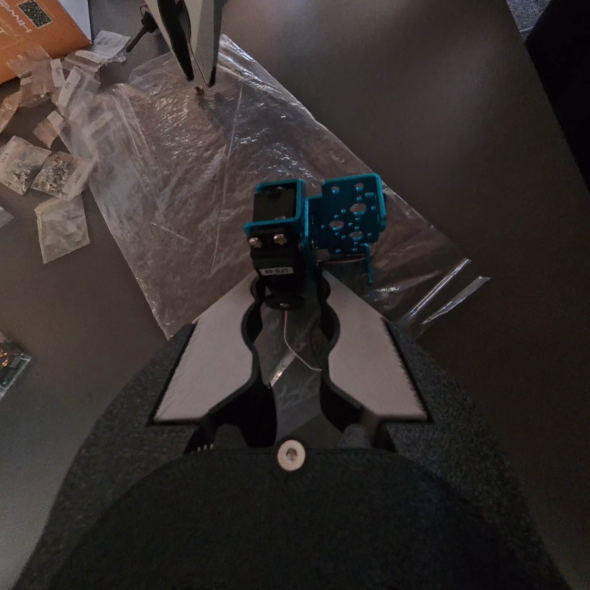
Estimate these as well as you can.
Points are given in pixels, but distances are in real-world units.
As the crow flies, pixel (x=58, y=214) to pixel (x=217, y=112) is 153 millimetres.
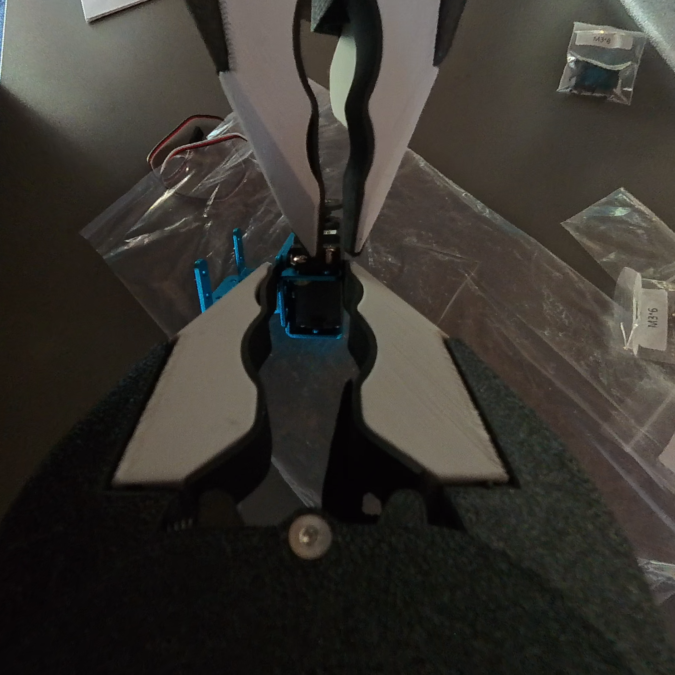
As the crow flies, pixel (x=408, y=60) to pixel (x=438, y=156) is 118 millimetres.
